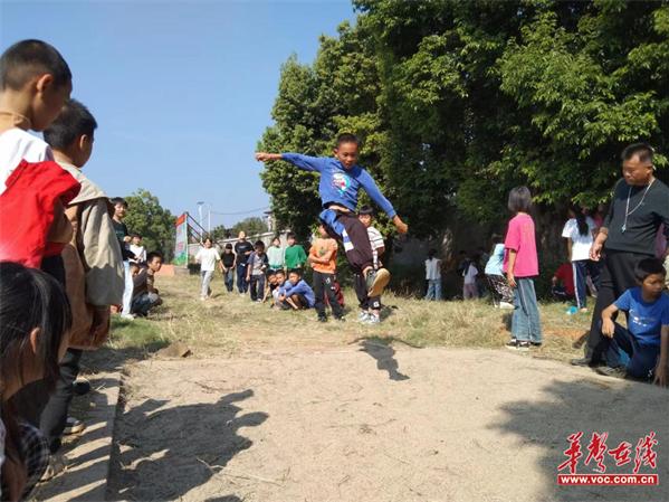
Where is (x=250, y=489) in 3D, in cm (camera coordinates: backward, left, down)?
(-288, 45, 128)

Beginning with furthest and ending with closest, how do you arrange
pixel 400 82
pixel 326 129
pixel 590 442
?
pixel 326 129, pixel 400 82, pixel 590 442

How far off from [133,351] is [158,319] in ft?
9.73

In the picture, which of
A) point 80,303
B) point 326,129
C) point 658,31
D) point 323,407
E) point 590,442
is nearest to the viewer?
point 80,303

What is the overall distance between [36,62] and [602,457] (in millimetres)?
3611

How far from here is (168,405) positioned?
4162 millimetres

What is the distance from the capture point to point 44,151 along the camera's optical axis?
2.22 metres

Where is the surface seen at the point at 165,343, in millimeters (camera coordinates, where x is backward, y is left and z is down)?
(-6362, 1998, 1098)

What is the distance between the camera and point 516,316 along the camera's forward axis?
631 cm

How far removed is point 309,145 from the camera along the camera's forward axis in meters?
19.7

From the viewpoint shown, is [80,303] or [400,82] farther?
[400,82]

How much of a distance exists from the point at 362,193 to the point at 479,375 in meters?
12.4

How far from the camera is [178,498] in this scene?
2.78 m

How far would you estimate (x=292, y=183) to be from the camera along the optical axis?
1994cm

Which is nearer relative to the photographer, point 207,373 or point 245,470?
point 245,470

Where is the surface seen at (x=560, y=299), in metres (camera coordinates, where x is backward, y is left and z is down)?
(-10.92, -4.59, 0.98)

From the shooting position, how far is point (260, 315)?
378 inches

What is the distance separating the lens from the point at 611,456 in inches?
126

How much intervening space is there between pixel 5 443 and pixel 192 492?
1542mm

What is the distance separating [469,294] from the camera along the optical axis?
13.3m

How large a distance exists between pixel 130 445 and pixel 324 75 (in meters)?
18.2

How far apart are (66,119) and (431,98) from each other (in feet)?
32.2
